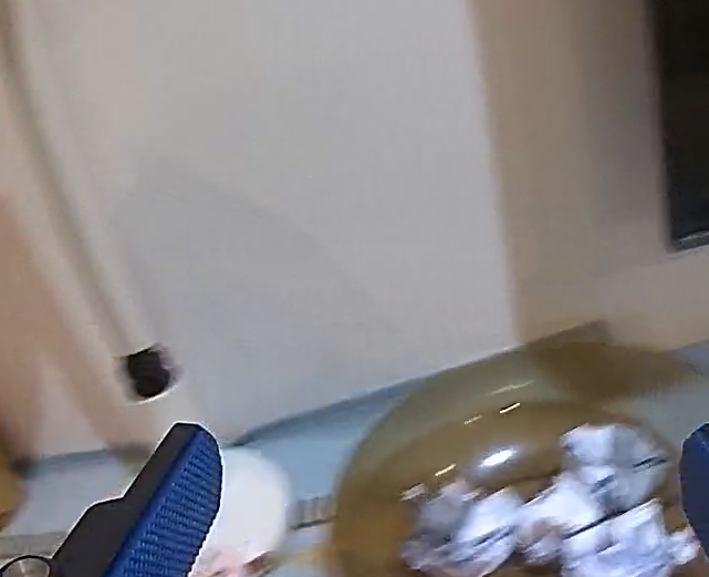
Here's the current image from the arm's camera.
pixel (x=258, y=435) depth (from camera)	22.1 inches
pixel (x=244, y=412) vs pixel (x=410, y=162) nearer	Pixel (x=410, y=162)
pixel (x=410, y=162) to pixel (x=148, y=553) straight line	16.4 inches
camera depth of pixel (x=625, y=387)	18.0 inches
